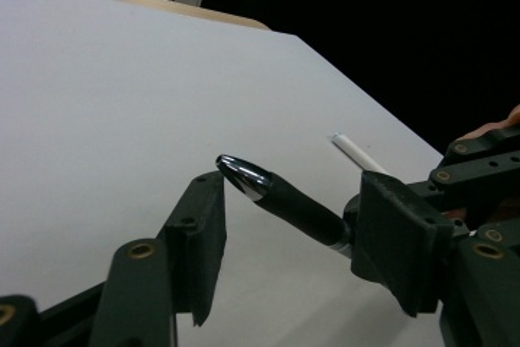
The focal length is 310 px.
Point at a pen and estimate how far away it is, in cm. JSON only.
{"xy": [286, 203], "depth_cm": 9.9}
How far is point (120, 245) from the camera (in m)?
0.156
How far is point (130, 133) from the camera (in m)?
0.216
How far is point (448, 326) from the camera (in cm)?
6.9
